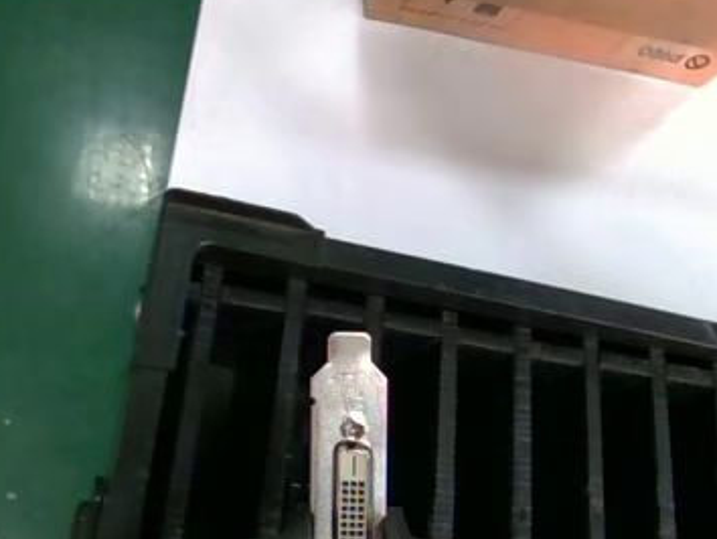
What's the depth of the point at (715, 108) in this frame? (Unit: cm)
Depth: 69.3 centimetres.
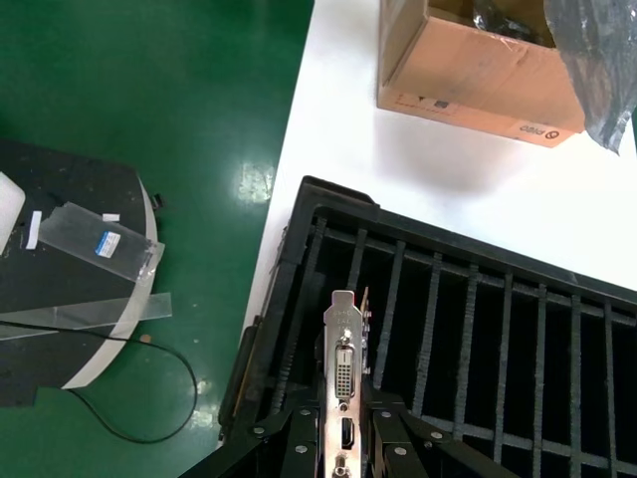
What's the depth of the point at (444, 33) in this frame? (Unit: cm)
Depth: 44.5 centimetres.
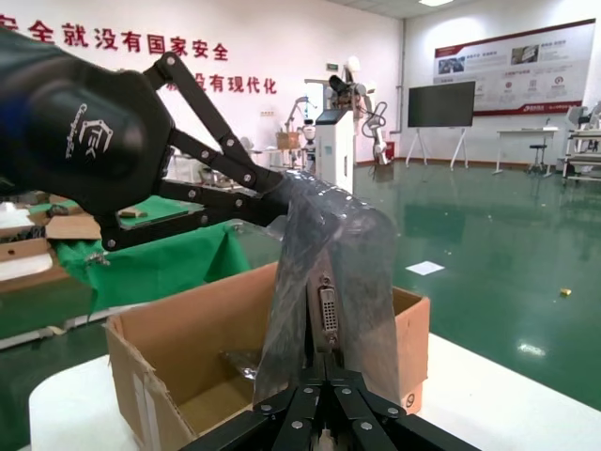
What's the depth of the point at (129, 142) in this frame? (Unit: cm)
Depth: 19.1 centimetres.
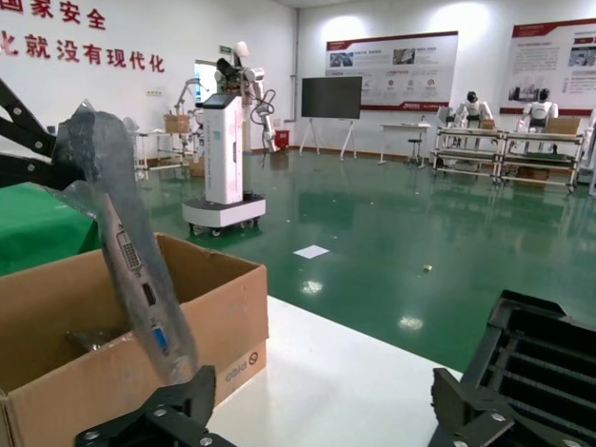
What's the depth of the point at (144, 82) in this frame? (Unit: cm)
Depth: 597.6 centimetres.
